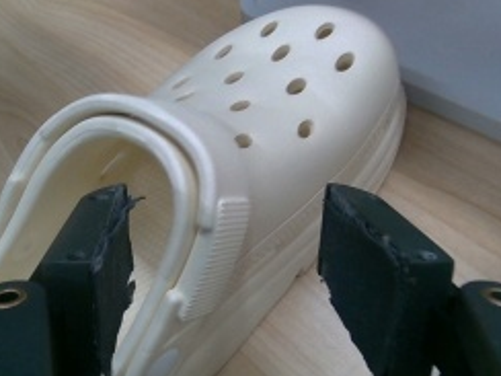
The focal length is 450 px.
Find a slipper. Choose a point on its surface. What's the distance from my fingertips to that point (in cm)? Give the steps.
Where the fingertips would meet: at (225, 220), depth ≈ 11.2 cm
Slipper: at (272, 122), depth ≈ 16.7 cm
Forward = object depth − fingertip depth = 16.7 − 11.2 = 5.5 cm
Right of the fingertips ≈ 2.2 cm
Down from the fingertips ≈ -3.4 cm
Distance = √(forward² + right² + down²) = √(5.5² + 2.2² + (-3.4)²) = 6.8 cm
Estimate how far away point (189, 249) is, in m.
0.134
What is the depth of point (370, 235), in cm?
7.8
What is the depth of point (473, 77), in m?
0.217
